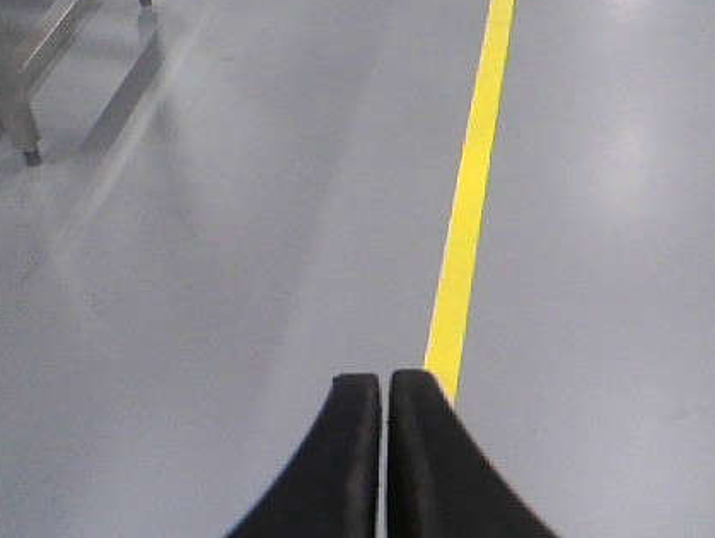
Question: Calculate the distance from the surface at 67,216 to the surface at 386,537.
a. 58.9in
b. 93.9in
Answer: a

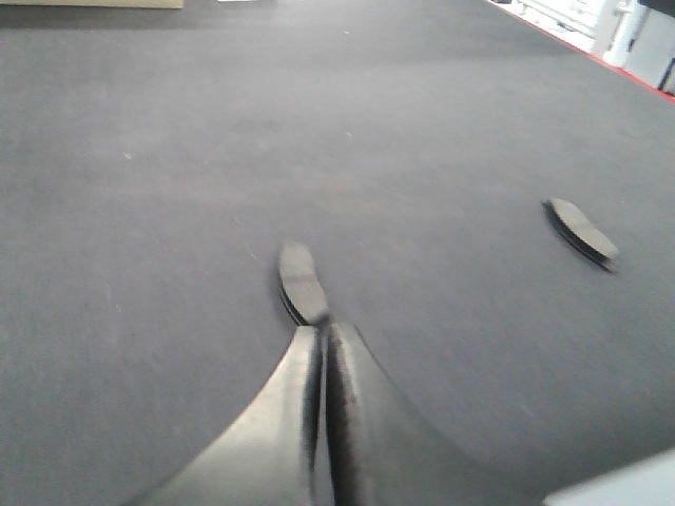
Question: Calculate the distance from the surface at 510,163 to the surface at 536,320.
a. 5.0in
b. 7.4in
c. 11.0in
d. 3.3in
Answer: c

